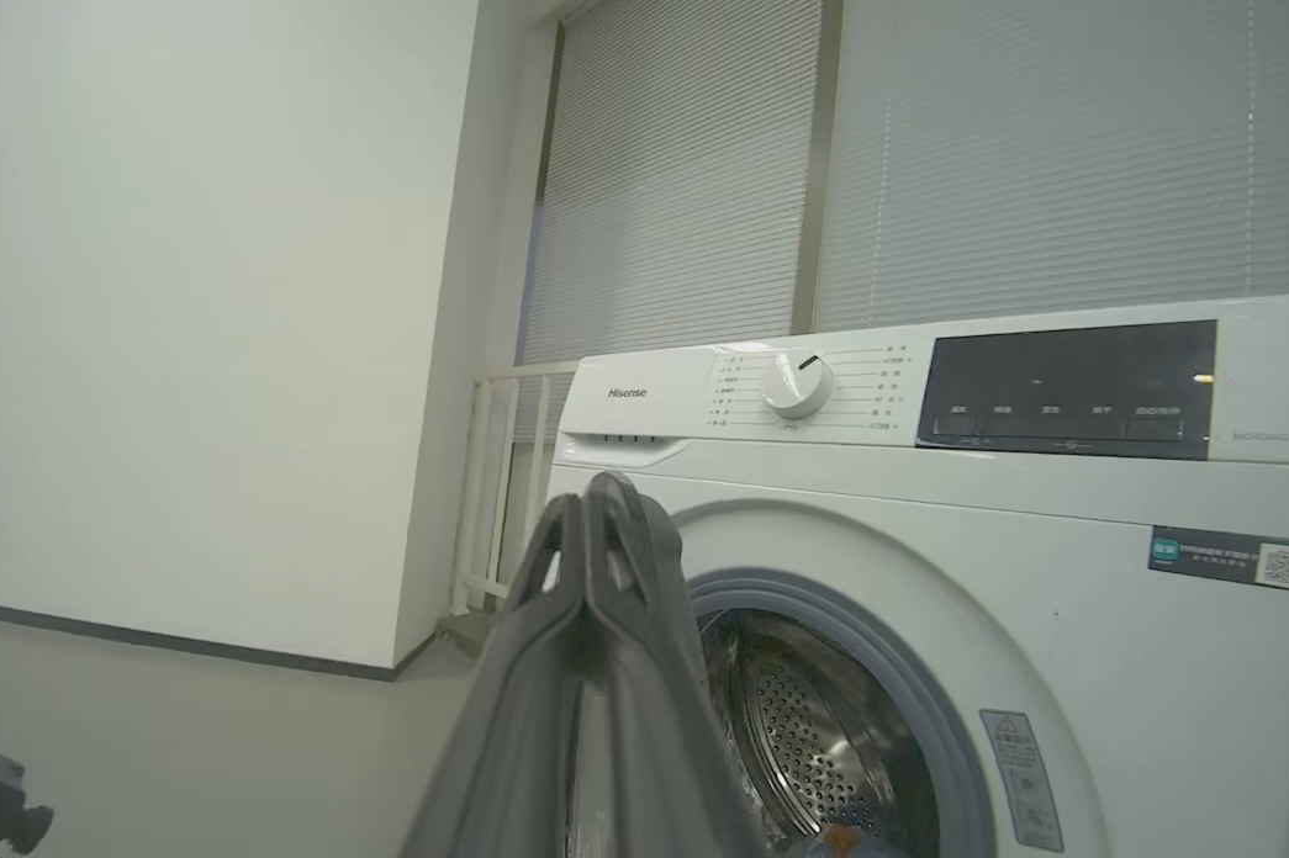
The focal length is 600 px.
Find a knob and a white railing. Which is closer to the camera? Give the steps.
Knob: at (797, 379), depth ≈ 45.9 cm
White railing: at (501, 502), depth ≈ 181.8 cm
Compare the depths: 45.9 < 181.8
Closer: knob
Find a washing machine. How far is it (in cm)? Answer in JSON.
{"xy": [1000, 504], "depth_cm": 35.9}
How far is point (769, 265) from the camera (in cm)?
125.7
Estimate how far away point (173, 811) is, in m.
0.989
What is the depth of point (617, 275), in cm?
156.6
